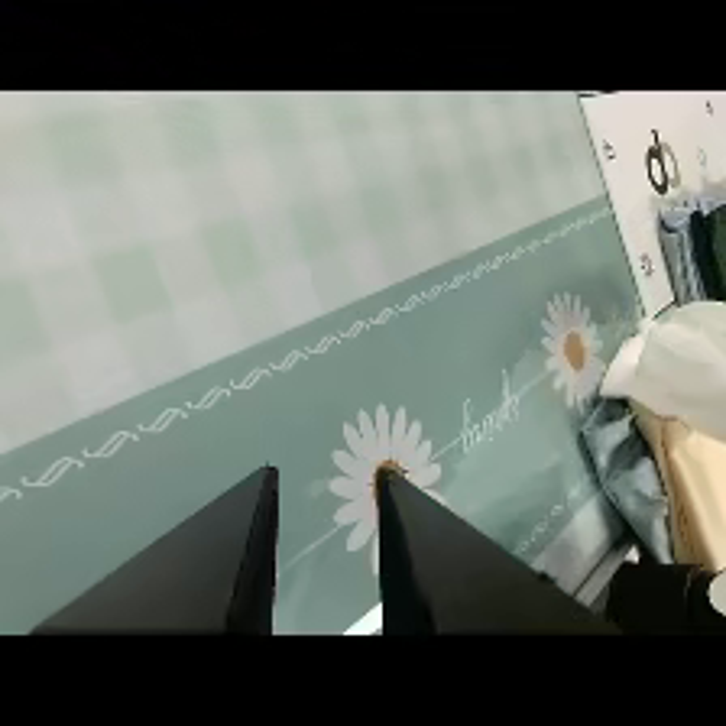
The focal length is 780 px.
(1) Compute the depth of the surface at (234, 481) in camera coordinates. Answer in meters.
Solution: Close to 0.466 meters.
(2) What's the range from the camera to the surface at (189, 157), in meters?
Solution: Somewhere near 0.478 meters.
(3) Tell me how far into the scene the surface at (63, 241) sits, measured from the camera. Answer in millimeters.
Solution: Roughly 411 millimeters from the viewpoint.
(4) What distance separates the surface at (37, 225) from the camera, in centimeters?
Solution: 40.2 centimeters or so.
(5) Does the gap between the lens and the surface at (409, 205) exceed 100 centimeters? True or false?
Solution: false
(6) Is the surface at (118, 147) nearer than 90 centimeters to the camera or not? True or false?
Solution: true
